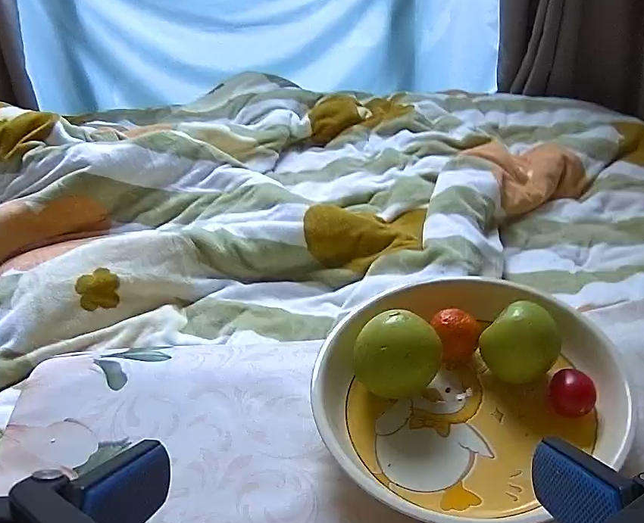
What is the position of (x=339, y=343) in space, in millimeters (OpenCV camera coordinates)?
(10, 51, 350)

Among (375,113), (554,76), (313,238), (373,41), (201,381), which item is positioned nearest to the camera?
(201,381)

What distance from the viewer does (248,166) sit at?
1.003 m

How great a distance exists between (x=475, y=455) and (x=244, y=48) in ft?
4.395

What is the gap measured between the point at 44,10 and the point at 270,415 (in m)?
1.441

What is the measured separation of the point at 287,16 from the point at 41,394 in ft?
4.099

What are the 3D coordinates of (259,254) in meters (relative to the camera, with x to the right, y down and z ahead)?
(-0.084, -0.009, 0.757)

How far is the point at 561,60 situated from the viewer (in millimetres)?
1272

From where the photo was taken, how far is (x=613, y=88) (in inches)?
51.09

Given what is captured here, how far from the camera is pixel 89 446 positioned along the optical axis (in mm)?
334

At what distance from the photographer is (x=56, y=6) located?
4.289 ft

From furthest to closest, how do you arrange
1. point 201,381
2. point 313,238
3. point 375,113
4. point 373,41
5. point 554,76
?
point 373,41 > point 554,76 > point 375,113 > point 313,238 > point 201,381

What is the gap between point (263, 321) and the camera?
2.222ft

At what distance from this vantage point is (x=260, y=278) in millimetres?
755

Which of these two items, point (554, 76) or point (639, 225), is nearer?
point (639, 225)

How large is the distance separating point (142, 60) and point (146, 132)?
1.966 feet

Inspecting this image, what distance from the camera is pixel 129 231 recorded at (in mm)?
848

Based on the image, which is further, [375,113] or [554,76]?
[554,76]

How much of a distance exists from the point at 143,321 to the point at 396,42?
1.069 m

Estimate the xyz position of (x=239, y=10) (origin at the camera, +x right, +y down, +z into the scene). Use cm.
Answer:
(-21.9, -65.7, 136.2)

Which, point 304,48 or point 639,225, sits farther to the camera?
point 304,48

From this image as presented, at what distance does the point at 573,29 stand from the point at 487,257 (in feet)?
2.840

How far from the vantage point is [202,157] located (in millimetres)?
938
